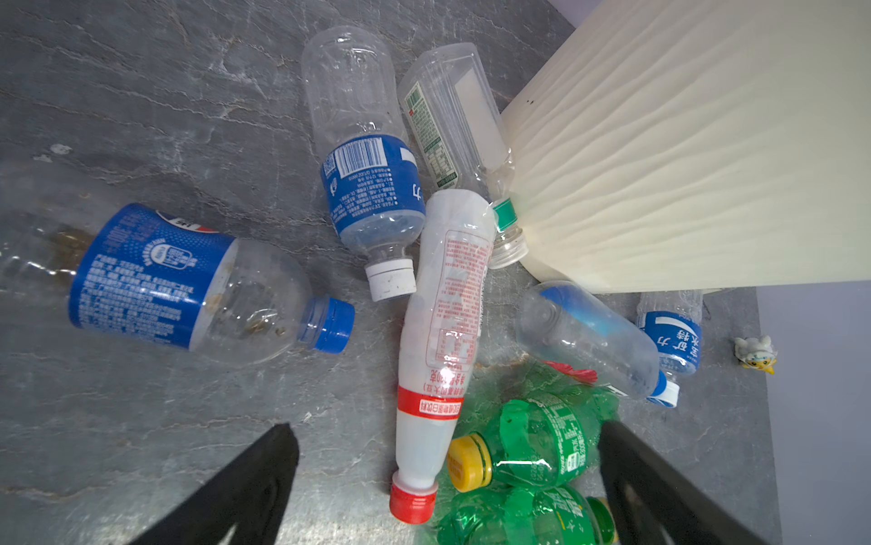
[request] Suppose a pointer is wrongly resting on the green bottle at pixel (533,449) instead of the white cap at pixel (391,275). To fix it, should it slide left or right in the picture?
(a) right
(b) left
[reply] b
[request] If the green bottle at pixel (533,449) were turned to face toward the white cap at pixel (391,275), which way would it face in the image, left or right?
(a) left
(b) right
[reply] a
